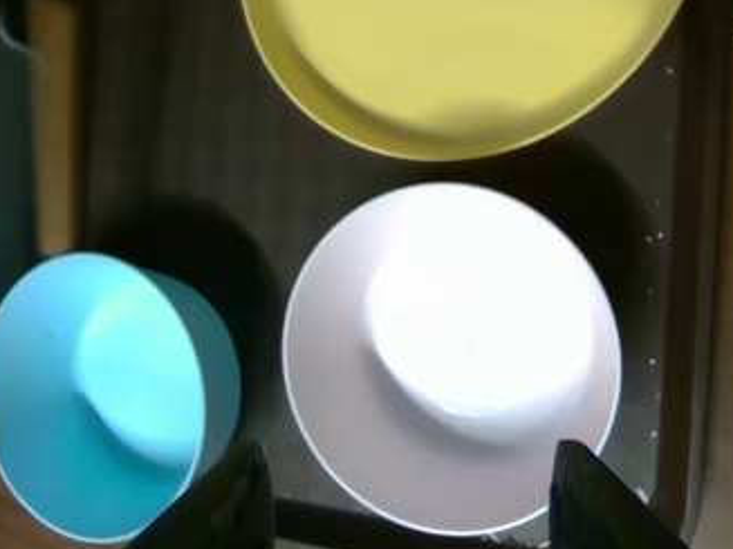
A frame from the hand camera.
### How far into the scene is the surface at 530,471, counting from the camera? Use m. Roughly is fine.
0.27

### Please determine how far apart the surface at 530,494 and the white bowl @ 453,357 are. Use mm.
61

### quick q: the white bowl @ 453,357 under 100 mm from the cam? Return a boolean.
False

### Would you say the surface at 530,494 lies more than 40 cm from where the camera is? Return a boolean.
False

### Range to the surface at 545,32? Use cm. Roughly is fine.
27

